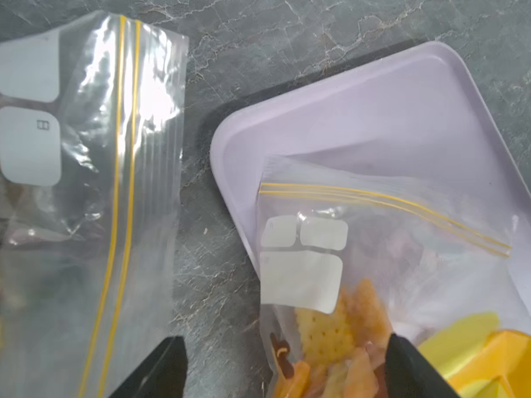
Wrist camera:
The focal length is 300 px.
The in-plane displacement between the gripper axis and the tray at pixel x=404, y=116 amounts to 11cm to the right and 2cm up.
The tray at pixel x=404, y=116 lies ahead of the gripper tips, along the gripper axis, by 20cm.
